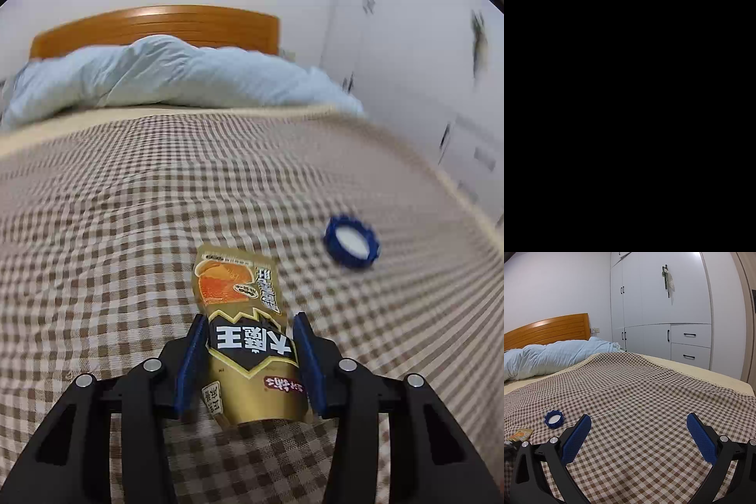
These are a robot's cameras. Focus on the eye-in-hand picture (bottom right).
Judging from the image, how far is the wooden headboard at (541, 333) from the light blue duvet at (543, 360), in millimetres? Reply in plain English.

A string stretched from the wooden headboard at (541, 333) to the light blue duvet at (543, 360) would measure 1175 mm.

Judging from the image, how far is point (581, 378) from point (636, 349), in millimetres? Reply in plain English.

A string stretched from point (581, 378) to point (636, 349) would measure 1202 mm.

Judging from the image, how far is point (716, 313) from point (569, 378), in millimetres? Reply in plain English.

A string stretched from point (716, 313) to point (569, 378) would measure 1096 mm.

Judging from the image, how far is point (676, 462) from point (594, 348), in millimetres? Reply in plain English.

A string stretched from point (676, 462) to point (594, 348) would measure 770 mm.

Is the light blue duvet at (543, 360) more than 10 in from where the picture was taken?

Yes

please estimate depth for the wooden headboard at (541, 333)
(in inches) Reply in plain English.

The distance from the camera to the wooden headboard at (541, 333) is 51.9 in.

